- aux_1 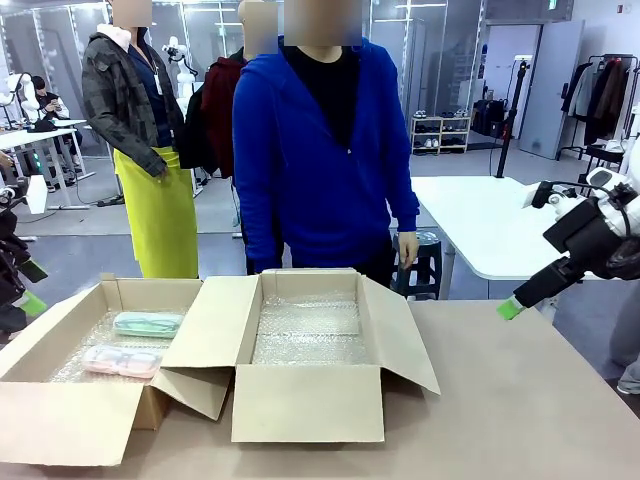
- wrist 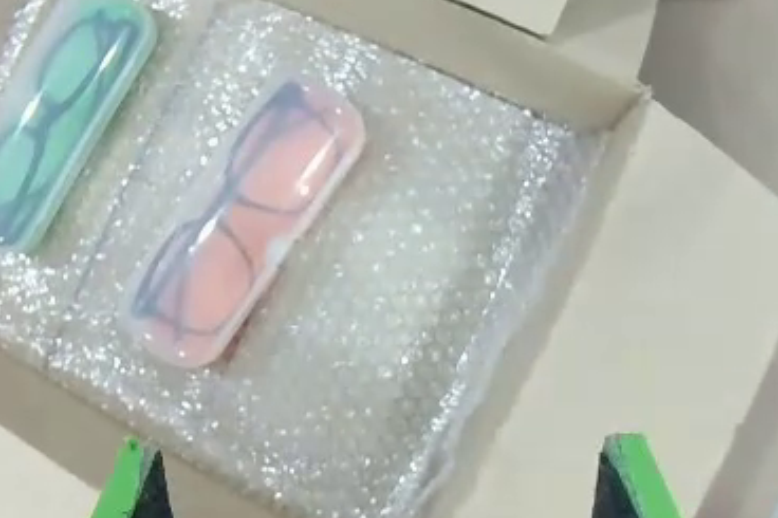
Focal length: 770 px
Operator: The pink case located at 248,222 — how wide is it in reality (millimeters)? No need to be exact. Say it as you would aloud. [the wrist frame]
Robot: fifty-three millimetres
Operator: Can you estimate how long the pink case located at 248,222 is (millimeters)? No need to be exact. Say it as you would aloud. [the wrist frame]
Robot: one hundred seventy-four millimetres
